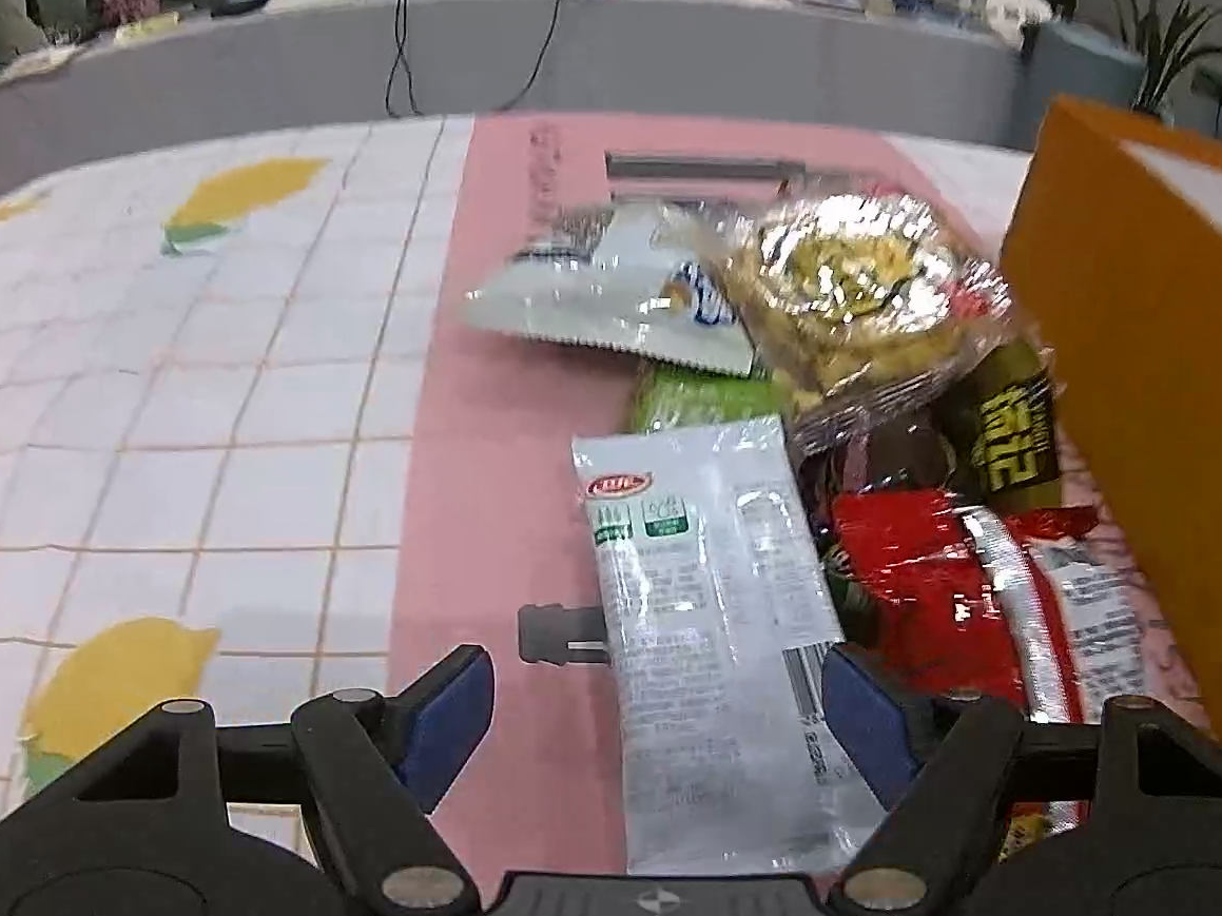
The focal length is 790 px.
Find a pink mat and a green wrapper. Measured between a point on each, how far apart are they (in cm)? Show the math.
Pink mat: pixel (495, 422), depth ≈ 27.7 cm
Green wrapper: pixel (705, 401), depth ≈ 25.7 cm
Offset across the image ≈ 7.4 cm
Depth offset = 27.7 - 25.7 = 2.0 cm
Distance = sqrt(offset across the image^2 + depth offset^2) = sqrt(7.4^2 + 2.0^2) = 7.7 cm
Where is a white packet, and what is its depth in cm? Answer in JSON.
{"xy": [718, 642], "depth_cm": 17.8}
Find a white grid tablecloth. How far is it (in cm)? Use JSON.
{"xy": [127, 422], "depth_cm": 25.9}
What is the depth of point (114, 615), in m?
0.20
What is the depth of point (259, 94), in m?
1.29
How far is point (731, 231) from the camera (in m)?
0.28
